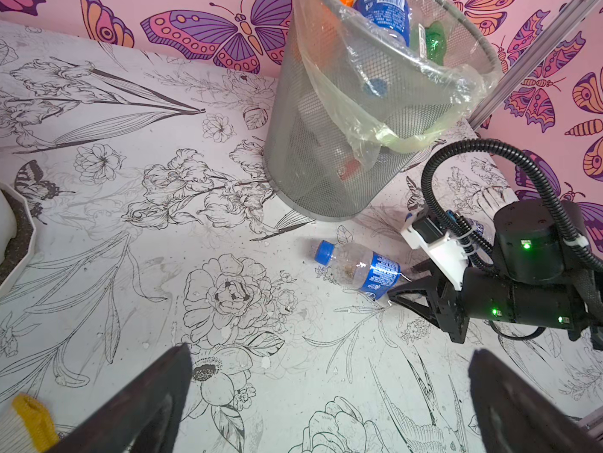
[request] Left or right: where is the bottle @ (366, 271) relative to the jaws?
[reply] right
[request] What forward distance along the approach axis separates the fingertips from the bottle @ (366, 271) in m?
[reply] 0.262 m
